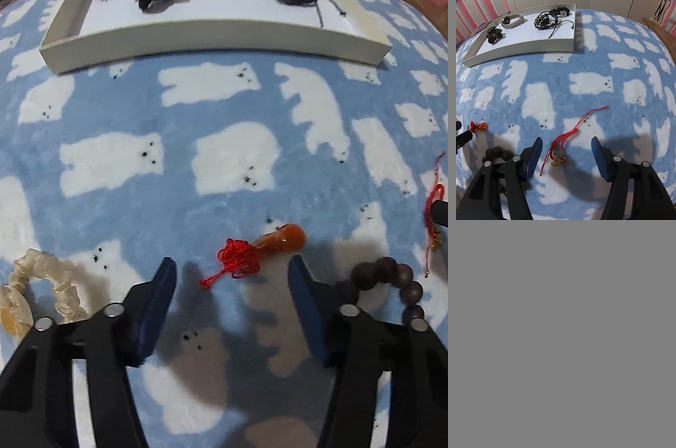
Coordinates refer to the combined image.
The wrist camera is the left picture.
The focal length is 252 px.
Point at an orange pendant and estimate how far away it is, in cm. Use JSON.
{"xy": [279, 240], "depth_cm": 14.4}
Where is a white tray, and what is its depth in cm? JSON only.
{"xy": [215, 43], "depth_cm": 17.5}
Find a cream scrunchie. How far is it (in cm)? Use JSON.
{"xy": [40, 291], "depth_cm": 11.9}
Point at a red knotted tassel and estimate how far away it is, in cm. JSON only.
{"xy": [238, 260], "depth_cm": 13.5}
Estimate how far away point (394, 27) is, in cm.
25.5
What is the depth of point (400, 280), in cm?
14.2
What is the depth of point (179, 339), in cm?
12.7
